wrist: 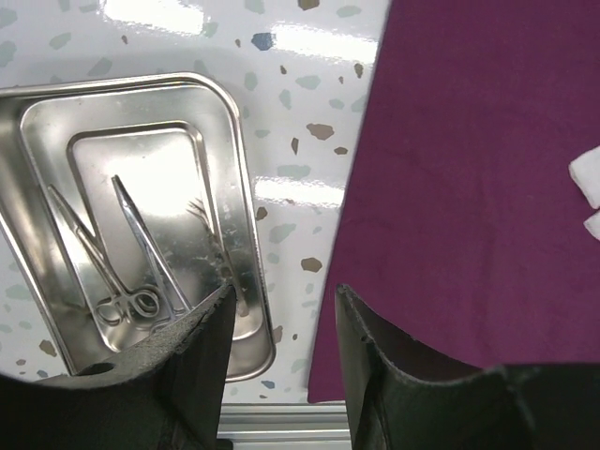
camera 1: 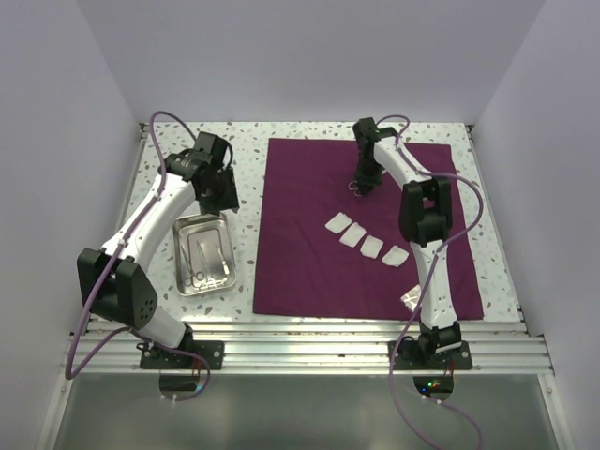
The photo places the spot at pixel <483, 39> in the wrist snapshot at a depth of 262 mm.
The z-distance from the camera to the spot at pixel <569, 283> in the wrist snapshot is 366 mm.
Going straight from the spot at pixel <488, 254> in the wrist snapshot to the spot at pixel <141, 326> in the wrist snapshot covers 322 mm.
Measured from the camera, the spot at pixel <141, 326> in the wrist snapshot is 321 mm away.
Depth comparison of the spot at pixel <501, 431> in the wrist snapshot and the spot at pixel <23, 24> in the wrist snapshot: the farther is the spot at pixel <23, 24> in the wrist snapshot.
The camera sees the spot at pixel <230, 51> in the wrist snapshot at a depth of 245 mm.
